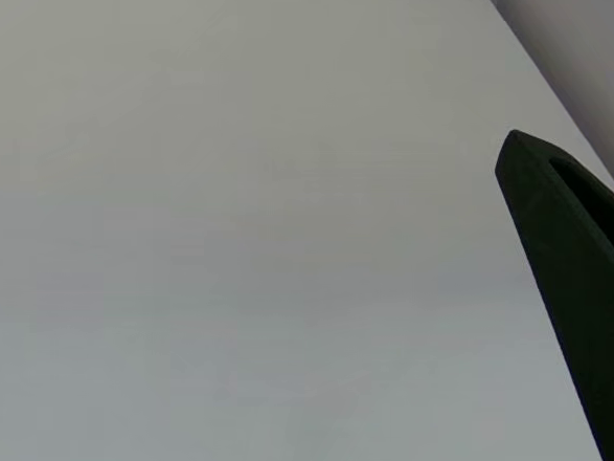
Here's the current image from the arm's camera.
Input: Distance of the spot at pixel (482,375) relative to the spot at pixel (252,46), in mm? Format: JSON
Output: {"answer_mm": 315}
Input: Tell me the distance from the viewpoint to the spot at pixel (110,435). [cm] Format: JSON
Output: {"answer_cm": 27}
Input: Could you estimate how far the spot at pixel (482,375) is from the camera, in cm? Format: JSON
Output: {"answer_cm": 32}
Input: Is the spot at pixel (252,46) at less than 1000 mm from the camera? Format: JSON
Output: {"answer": true}
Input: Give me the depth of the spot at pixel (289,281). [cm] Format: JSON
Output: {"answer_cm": 35}
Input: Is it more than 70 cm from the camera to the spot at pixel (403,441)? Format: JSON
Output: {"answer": false}
